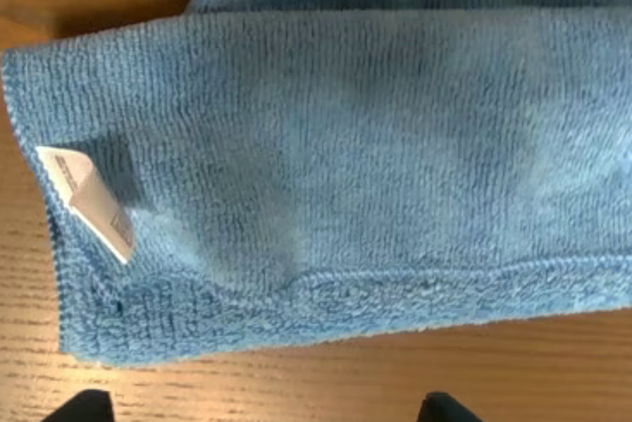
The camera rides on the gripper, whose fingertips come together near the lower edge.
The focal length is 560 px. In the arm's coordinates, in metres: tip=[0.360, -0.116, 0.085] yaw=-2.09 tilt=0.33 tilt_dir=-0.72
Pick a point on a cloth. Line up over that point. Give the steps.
Cloth: pixel (486, 143)
Spot straight below the gripper: (238, 296)
Offset right in the image: about 0.072 m
Offset up in the image: about 0.048 m
Image right, in the arm's axes = (cos(yaw), sin(yaw)) = (cos(-2.09), sin(-2.09)) = (-0.496, -0.868)
Image up, in the arm's axes = (-sin(yaw), cos(yaw)) = (0.868, -0.496)
Move = offset right * image right + offset up * image up = 0.072 * (-0.496, -0.868) + 0.048 * (0.868, -0.496) = (0.006, -0.086) m
Goal = tip + move = (0.360, -0.116) + (0.006, -0.086) = (0.366, -0.202) m
Distance to move = sqrt(0.006^2 + (-0.086)^2) = 0.086 m
Lined up to begin with (within 0.02 m)? 0.086 >= 0.02, so no
